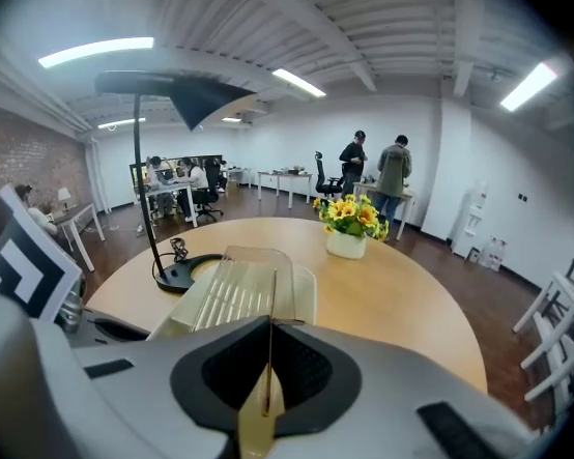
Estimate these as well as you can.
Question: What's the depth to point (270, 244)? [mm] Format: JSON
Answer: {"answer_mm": 550}

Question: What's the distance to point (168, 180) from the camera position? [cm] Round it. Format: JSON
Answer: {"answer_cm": 213}

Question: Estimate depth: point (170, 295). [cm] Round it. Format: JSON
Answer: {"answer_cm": 28}

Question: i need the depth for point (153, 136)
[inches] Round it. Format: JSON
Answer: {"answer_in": 129}

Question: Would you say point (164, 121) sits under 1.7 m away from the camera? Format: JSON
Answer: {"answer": false}

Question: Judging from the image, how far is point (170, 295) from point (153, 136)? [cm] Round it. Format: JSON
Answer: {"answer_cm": 556}

